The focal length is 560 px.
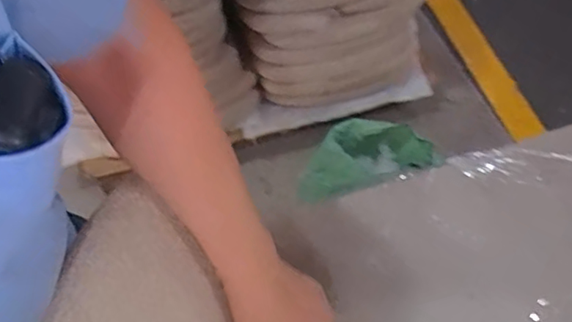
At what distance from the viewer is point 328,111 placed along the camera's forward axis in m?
1.57

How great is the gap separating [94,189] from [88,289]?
78mm

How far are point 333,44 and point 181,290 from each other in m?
1.04

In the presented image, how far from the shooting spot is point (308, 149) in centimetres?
161.5

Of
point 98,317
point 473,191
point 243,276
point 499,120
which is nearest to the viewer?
point 98,317

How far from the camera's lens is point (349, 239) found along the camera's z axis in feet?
2.12

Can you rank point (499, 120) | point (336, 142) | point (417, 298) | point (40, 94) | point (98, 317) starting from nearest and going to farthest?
point (40, 94) < point (98, 317) < point (417, 298) < point (336, 142) < point (499, 120)

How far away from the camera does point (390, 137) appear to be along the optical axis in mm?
903

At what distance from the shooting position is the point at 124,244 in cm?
45.4

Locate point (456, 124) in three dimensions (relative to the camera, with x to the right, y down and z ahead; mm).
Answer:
(519, -112, 1685)

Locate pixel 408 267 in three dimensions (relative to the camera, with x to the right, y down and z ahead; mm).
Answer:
(137, 119, 621)

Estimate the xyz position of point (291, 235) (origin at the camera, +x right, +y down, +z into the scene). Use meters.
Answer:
(0.007, 0.085, 0.646)

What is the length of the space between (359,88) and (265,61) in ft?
0.91

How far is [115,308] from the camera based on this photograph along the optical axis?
1.422 ft

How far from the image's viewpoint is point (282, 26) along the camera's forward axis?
1.33m

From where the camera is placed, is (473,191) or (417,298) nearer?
(417,298)

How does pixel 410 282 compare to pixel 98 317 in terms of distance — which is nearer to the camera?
pixel 98 317

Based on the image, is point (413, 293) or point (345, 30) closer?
point (413, 293)

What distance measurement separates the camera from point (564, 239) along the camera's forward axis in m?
0.63

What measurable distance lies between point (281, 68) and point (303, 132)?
226 mm

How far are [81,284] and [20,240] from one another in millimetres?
114

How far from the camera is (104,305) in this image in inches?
16.90

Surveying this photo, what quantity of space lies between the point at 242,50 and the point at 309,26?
20.5 centimetres
